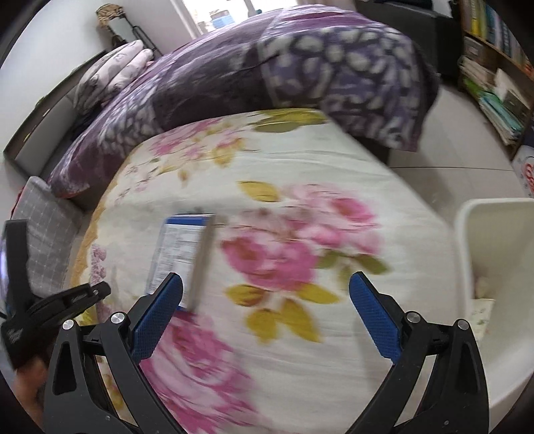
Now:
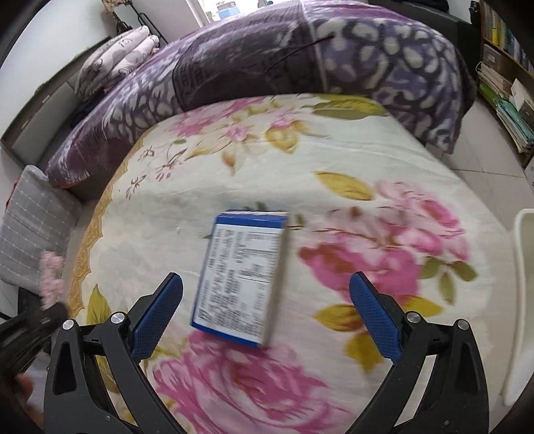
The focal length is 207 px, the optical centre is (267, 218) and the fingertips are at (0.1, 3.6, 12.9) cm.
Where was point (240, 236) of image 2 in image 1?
[179, 232]
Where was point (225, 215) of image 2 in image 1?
[173, 217]
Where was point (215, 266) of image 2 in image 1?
[161, 253]
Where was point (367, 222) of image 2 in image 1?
[272, 219]
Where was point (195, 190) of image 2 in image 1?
[159, 200]
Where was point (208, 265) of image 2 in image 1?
[158, 253]
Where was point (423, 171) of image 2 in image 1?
[345, 172]
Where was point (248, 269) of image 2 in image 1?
[181, 255]
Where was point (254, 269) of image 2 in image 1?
[184, 254]
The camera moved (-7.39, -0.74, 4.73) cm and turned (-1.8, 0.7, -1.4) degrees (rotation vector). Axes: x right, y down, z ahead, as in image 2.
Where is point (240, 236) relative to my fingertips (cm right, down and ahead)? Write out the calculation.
Match in image 1: (179, 232)
Lens distortion: too large to triangulate
Depth by eye: about 15.1 cm
Right of the camera = (x - centre x) * depth / focal length = (240 - 267) * 15.1 / 207 = -2.0 cm
Down from the camera = (y - centre y) * depth / focal length = (236 - 218) * 15.1 / 207 = 1.3 cm
Offset = (right, down, depth) - fingertips = (-2.0, 1.3, 15.1) - (0.1, 3.6, 12.9) = (-2.1, -2.3, 2.2) cm
If I closed now, would that point be between the fingertips? no
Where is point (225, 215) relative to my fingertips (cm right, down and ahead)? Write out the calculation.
Match in image 1: (173, 217)
Lens distortion: too large to triangulate
Depth by eye: about 16.3 cm
Right of the camera = (x - centre x) * depth / focal length = (225 - 267) * 16.3 / 207 = -3.3 cm
Down from the camera = (y - centre y) * depth / focal length = (215 - 218) * 16.3 / 207 = -0.2 cm
Offset = (right, down, depth) - fingertips = (-3.3, -0.2, 16.3) - (0.1, 3.6, 12.9) = (-3.4, -3.8, 3.4) cm
If I closed now, would that point be between the fingertips? no
